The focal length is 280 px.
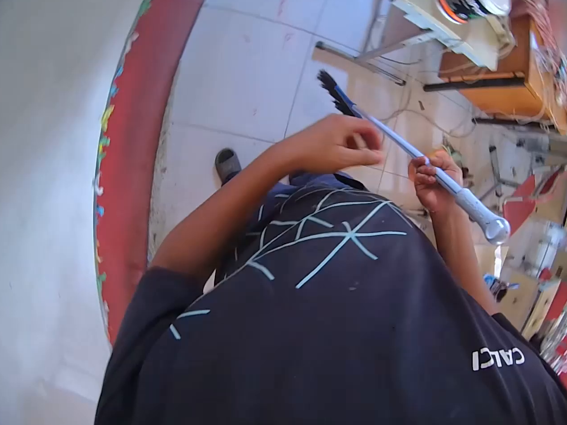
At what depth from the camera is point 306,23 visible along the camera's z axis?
1.132 metres

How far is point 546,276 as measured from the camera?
179.0 centimetres

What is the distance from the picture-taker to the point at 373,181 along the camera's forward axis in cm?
150.8

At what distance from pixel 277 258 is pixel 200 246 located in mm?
107

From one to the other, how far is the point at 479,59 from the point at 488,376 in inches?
40.36

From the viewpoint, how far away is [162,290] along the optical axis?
0.906ft

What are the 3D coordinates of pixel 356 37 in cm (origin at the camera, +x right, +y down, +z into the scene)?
(33.9, -90.1, 117.0)

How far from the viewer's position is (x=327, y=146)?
1.043ft

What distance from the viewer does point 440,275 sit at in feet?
0.769

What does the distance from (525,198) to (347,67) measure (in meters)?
1.267

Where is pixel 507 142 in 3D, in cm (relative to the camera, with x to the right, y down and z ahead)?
(180.7, -58.4, 164.4)

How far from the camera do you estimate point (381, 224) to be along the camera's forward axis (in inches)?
11.32

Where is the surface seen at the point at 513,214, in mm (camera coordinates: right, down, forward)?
(1315, 22, 1184)

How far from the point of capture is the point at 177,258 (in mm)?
303

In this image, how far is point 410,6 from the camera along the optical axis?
0.572 meters
